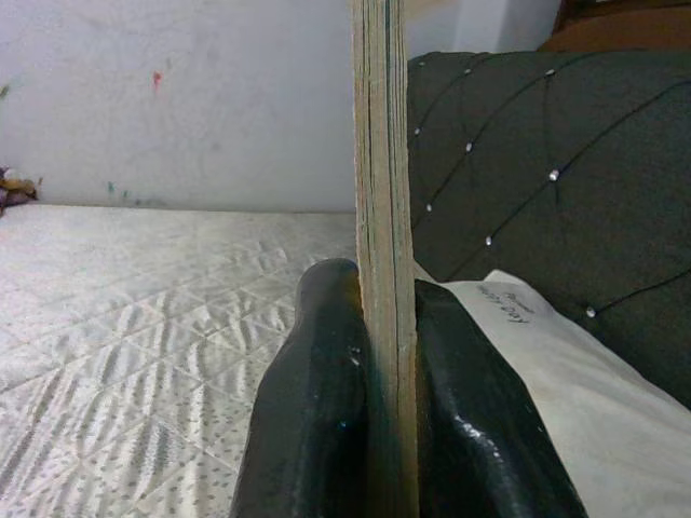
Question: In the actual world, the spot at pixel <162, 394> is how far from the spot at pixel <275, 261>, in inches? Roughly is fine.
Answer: around 21 in

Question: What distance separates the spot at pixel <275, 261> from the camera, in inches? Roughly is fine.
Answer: around 45 in

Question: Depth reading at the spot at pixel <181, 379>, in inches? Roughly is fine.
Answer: around 27 in

